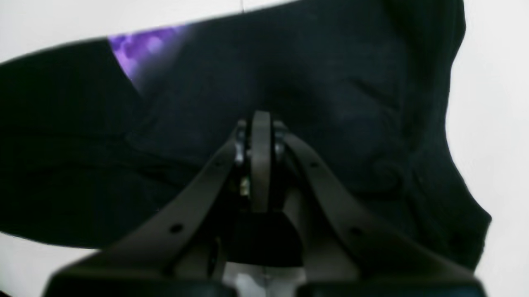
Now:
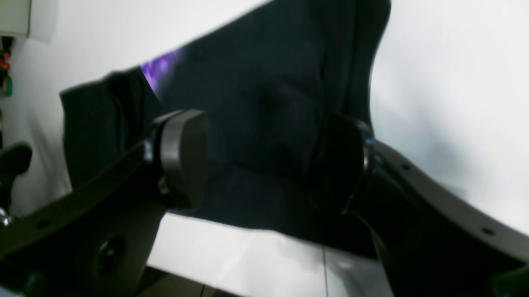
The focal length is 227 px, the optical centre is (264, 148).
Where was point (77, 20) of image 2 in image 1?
out of view
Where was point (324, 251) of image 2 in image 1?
[266, 268]
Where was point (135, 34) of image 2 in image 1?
[27, 12]
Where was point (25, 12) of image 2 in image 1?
out of view
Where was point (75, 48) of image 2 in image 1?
out of view
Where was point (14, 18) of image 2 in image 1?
out of view
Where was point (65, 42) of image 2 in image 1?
out of view
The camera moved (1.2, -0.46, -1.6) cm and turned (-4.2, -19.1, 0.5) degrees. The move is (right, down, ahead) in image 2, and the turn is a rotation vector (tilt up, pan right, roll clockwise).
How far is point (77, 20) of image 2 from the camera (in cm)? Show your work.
Match in image 1: out of view, so can't triangulate
Estimated depth ≈ 35.6 cm
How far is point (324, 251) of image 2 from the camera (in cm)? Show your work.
Match in image 1: (266, 268)
Lens distortion: small
Corrected for the turn = (266, 268) rotated by (4.2, 19.1, -0.5) degrees = (344, 253)
Shift in x = 344 − 324 = 20 px
Pixels from centre = 344 − 264 = 80 px
Depth = (focal length × move right − pixels from centre × move ahead) / shift = (227 × 1.2 − 80 × (-1.6)) / 20 = (272.4 − (-128)) / 20 = 400.4 / 20 = 20.0 cm
